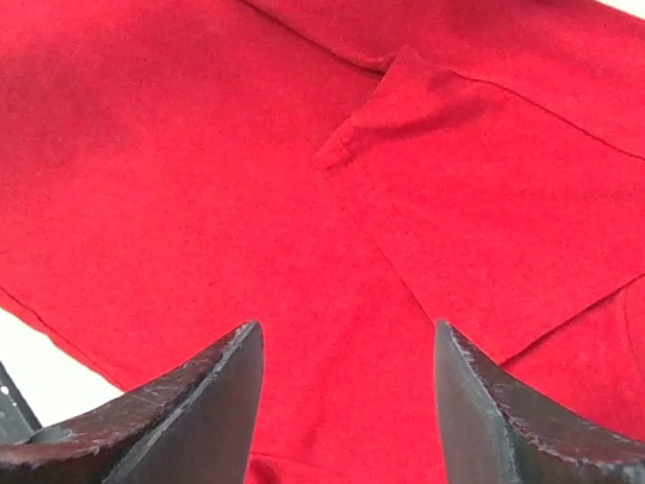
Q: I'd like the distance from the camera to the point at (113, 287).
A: 40.5 centimeters
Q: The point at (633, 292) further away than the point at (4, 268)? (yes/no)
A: no
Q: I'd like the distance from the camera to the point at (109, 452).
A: 6.7 centimeters
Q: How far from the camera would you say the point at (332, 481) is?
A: 33.8 centimeters
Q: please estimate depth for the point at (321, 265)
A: 36.6 centimeters
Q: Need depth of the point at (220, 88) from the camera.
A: 41.2 centimeters
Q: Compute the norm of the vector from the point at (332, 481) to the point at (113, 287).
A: 20.4 centimeters
